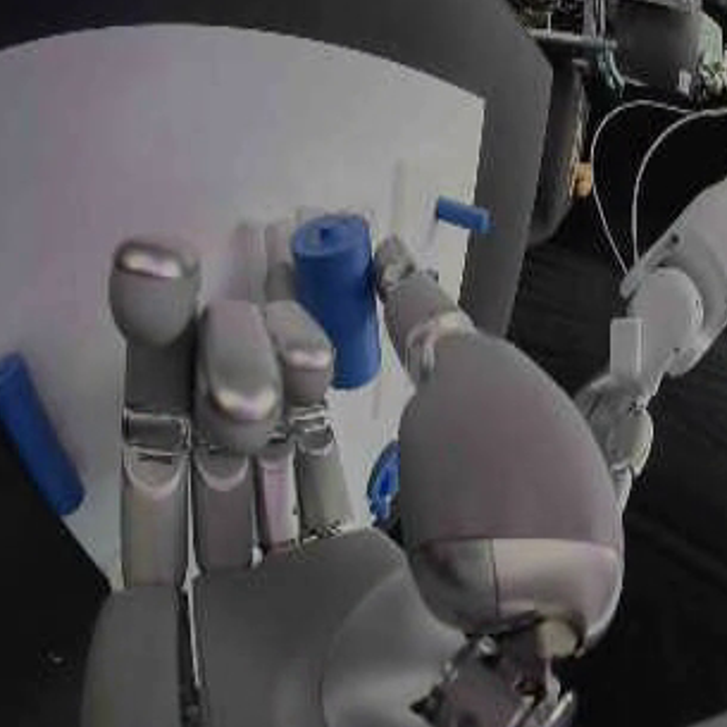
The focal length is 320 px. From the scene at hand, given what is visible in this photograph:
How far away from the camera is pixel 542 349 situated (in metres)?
1.45

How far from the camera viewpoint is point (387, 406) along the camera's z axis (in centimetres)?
29.1

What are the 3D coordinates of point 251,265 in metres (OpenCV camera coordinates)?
(-0.050, -0.035, 0.135)

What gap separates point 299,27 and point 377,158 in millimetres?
76

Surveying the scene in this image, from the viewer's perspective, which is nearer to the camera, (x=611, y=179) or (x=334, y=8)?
(x=334, y=8)

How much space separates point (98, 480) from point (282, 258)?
11.7 centimetres

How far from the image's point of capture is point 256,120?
0.11 m

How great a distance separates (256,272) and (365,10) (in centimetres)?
13.2

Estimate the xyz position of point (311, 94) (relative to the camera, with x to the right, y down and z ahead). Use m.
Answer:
(-0.024, -0.100, 0.126)

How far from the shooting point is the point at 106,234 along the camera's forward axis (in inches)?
3.28

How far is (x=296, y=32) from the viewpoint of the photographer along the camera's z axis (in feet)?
0.37

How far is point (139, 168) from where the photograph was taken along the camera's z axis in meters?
0.09

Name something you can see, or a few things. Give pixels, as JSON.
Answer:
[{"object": "blue cylinder", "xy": [334, 299]}]

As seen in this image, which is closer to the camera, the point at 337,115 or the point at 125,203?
the point at 125,203

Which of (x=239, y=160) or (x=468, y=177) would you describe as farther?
(x=468, y=177)

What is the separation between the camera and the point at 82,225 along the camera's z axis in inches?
2.98

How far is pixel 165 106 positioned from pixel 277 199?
59 millimetres

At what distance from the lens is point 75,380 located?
0.09 m
